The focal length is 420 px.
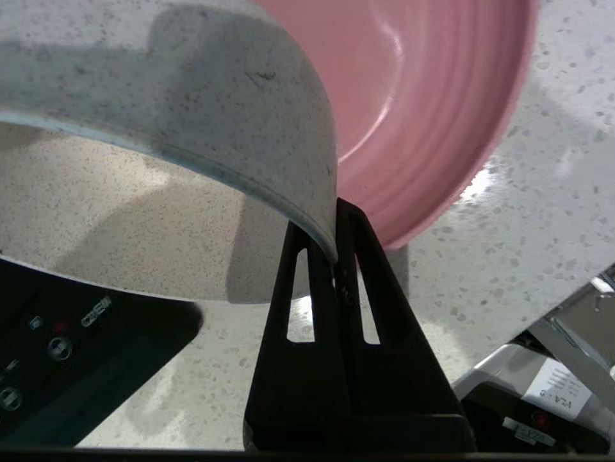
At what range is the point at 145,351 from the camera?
0.636ft

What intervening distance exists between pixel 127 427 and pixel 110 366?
0.129 ft

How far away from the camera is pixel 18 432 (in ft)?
0.693

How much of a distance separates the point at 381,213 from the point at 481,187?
0.045 m

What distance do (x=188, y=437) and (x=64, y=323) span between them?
0.281 ft

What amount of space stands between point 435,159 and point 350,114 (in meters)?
0.039

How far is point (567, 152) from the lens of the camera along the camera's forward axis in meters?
0.168

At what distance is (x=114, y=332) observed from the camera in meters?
0.193

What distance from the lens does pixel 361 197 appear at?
0.170 m

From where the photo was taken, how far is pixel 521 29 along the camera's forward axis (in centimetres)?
13.7

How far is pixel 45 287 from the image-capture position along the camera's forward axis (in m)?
0.192

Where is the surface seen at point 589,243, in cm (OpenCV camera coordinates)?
(11.4, 0.5, 17.3)

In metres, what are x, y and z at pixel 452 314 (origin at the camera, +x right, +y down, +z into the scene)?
(0.063, 0.036, 0.184)

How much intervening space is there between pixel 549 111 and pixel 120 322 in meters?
0.207

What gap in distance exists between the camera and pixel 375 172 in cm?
17.0

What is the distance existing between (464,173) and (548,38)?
0.066m

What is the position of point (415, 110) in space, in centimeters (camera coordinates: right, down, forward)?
(4.2, -4.8, 16.6)

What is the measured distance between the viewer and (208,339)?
0.196 m
